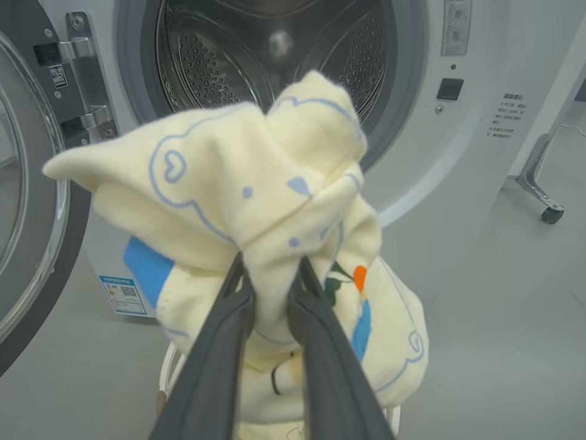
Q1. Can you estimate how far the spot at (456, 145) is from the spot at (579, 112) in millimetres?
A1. approx. 2574 mm

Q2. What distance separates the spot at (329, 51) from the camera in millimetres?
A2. approx. 333 mm

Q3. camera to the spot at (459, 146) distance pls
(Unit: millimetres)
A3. approx. 345 mm

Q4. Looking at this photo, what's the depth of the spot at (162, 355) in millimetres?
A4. approx. 532 mm

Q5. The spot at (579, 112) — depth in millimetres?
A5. approx. 2096 mm

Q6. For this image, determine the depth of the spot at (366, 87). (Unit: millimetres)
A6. approx. 341 mm

